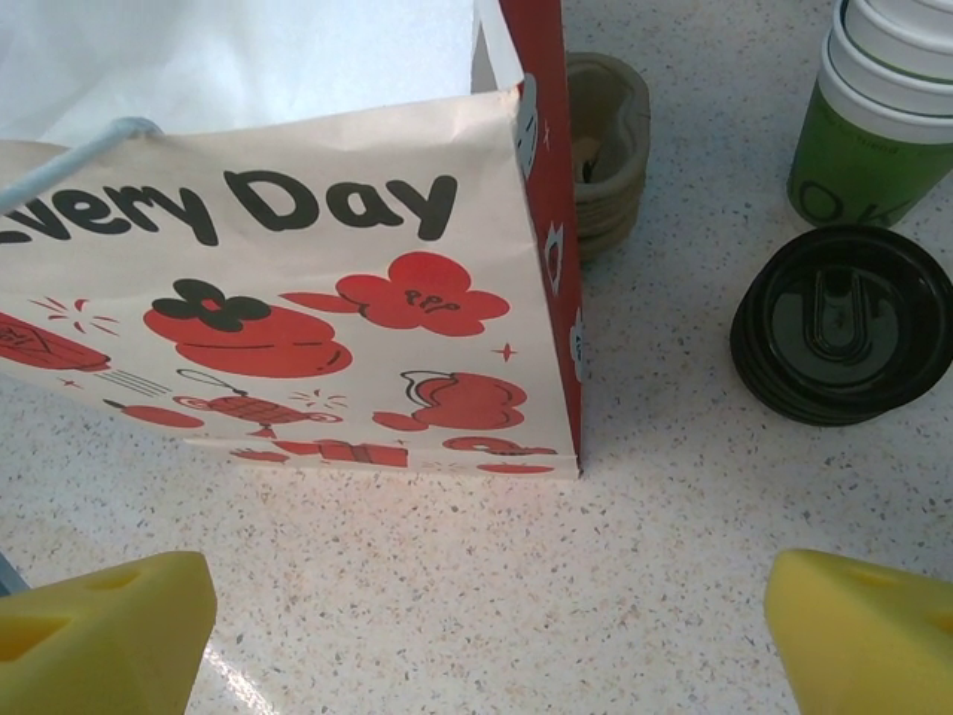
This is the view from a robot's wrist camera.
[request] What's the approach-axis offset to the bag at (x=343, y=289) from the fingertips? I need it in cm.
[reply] 6.2 cm.
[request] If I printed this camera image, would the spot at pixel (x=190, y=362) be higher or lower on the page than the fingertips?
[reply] Higher.
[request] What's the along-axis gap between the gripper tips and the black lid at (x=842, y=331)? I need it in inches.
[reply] 7.6 in.
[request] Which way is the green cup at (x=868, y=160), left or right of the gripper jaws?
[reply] Right.
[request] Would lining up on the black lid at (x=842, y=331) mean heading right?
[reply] Yes.
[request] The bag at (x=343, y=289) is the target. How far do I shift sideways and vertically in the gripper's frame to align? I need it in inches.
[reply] Left 1.3 in / up 1.1 in.
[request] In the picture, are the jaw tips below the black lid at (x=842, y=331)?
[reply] Yes.
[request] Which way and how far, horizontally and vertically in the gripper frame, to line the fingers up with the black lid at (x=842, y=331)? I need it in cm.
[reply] Right 17.6 cm / down 3.9 cm.
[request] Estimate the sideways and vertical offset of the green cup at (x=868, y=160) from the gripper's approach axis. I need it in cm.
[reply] Right 18.5 cm / up 3.7 cm.
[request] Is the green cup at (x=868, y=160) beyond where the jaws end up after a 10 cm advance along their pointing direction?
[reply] Yes.
